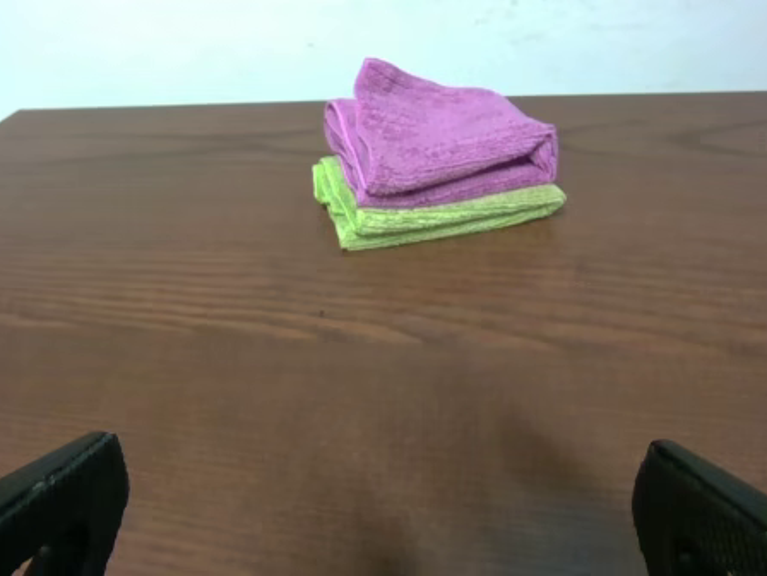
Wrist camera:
Would the gripper have to move left or right to meet the purple terry cloth @ (437, 146)?
right
How far does the camera sit from the purple terry cloth @ (437, 146), in inches?
14.5 inches
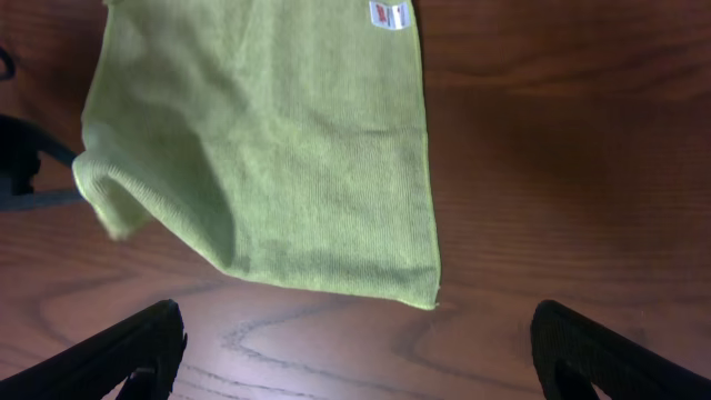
Would the gripper have to move left or right to meet the cloth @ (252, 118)?
left
How far does the camera sit from the cloth, in inches?
12.6 inches
